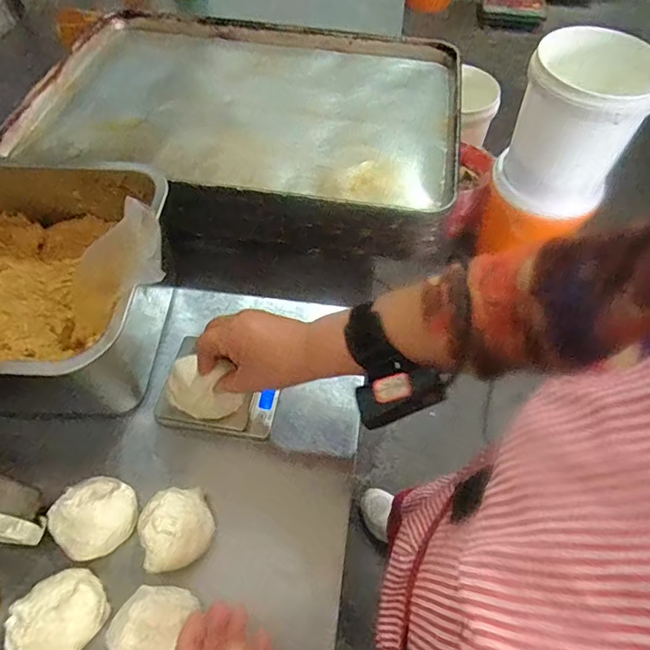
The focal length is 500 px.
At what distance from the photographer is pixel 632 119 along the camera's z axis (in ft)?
3.66

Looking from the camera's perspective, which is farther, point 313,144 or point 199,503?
point 313,144

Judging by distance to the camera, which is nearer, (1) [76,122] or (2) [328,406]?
(2) [328,406]

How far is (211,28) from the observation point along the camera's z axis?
2.696 feet

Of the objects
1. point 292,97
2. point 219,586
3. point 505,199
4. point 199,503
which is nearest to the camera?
point 199,503

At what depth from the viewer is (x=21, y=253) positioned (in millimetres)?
596

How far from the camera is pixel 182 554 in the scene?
0.46 meters

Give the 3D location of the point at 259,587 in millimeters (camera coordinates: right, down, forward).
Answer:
(-143, 575, 1127)

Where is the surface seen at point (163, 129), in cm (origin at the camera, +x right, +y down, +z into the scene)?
(-22.5, -27.4, 69.5)

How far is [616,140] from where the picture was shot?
1.16 metres

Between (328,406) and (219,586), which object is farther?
(219,586)

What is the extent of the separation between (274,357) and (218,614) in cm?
19.7

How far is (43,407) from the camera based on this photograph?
547 mm

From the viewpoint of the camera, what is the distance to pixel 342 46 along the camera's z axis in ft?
2.64

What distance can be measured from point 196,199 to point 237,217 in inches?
2.11

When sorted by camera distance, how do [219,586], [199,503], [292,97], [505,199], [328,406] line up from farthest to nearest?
[505,199] > [219,586] > [292,97] > [328,406] > [199,503]

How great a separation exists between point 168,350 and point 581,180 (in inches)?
46.19

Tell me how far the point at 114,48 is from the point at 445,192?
1.877ft

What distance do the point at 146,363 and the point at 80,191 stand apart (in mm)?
214

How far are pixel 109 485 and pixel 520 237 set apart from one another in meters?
1.35

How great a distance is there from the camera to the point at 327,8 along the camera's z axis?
48.71 inches

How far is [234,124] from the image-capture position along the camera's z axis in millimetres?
692

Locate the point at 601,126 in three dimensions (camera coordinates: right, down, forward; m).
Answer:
(0.650, -0.467, 1.120)
